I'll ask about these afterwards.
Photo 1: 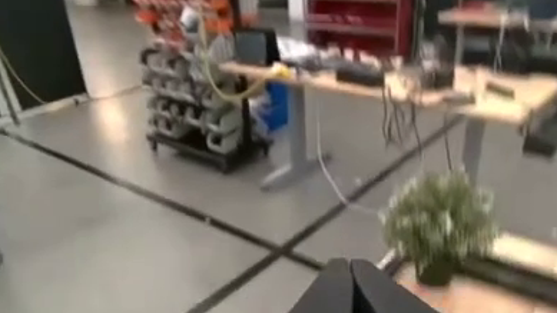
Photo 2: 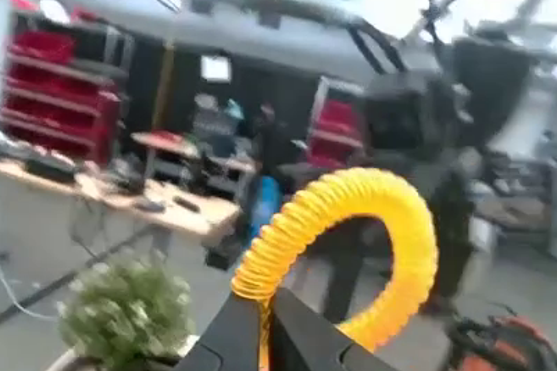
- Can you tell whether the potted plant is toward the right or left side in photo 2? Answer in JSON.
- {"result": "left"}
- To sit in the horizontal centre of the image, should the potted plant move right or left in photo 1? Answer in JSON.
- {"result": "left"}
